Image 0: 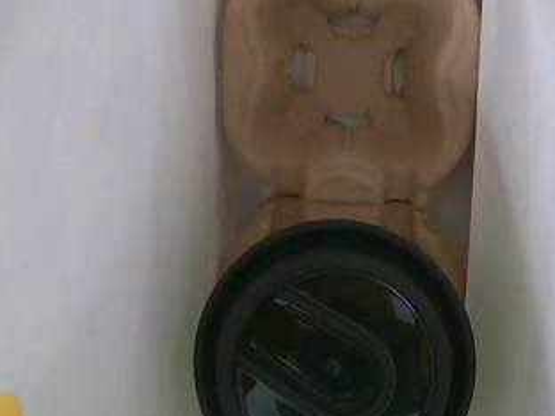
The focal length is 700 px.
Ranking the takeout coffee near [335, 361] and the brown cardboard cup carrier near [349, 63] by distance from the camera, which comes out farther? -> the brown cardboard cup carrier
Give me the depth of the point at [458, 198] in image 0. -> 29.5 centimetres
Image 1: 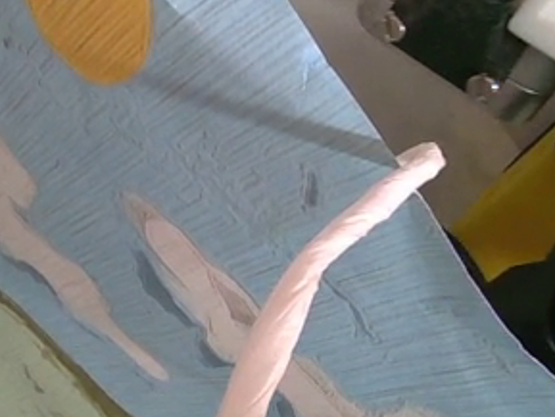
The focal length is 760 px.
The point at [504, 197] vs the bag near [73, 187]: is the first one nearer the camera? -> no
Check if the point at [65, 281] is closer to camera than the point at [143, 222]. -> no
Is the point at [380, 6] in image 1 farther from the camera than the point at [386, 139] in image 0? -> no
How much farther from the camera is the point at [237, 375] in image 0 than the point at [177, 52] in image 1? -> 11.6 centimetres
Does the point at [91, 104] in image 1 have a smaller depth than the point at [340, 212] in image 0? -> yes
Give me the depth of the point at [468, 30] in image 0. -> 26.9 centimetres
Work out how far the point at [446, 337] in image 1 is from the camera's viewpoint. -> 12.2 centimetres
